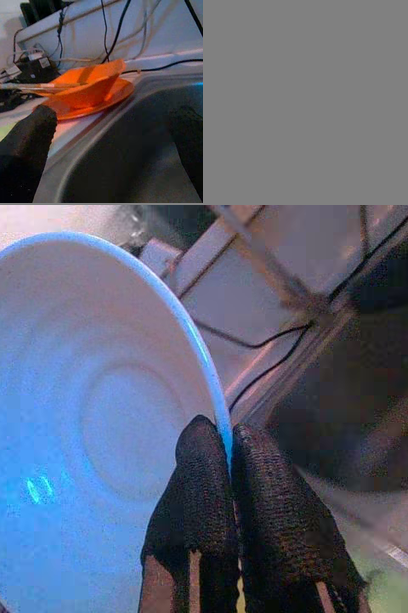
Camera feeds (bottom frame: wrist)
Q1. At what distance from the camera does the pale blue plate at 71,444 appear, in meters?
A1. 0.178 m

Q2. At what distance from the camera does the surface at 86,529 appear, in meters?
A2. 0.172 m

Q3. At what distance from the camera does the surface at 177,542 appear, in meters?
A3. 0.061 m

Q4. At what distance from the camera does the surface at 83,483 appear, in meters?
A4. 0.179 m

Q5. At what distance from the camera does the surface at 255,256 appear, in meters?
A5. 0.536 m

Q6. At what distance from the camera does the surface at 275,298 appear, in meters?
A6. 0.558 m

